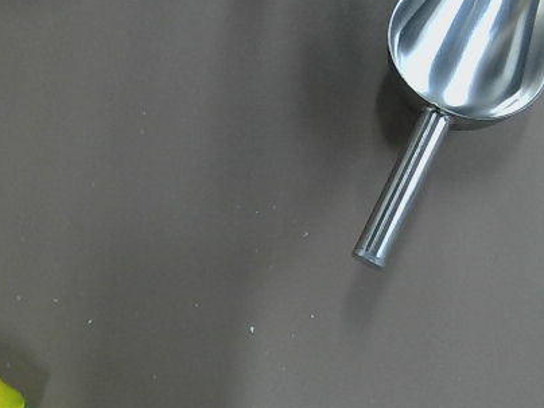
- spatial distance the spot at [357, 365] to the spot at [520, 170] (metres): 0.157
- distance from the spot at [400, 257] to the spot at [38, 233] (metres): 0.221
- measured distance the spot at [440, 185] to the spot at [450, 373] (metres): 0.114
